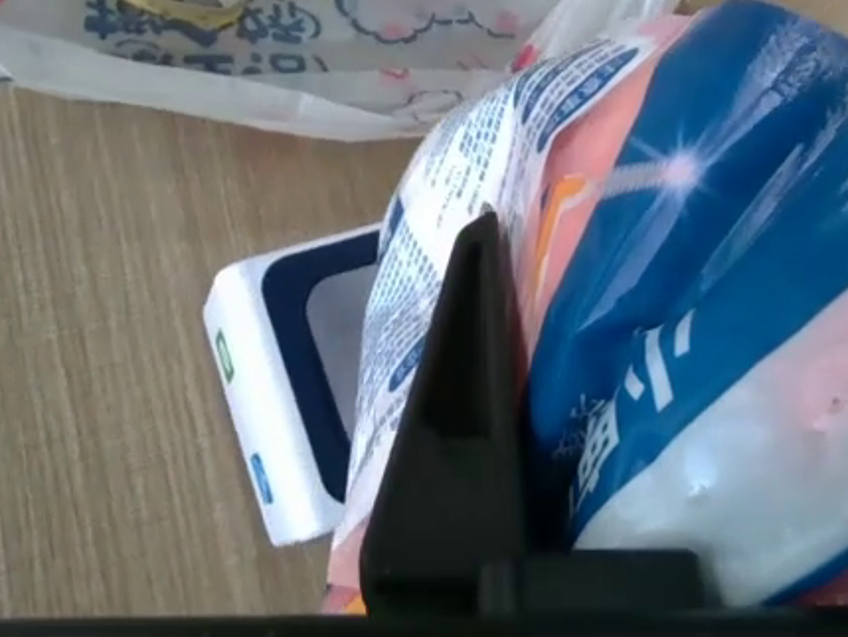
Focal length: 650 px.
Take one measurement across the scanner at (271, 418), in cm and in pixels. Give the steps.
Physical size ≈ 9.8 cm
Edge pixels: (259, 511), (296, 246)
Size in the image = √((296 − 259)² + (511 − 246)²) = 268 px
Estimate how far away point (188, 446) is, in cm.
24.4
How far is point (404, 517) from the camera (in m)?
0.068
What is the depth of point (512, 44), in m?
0.368
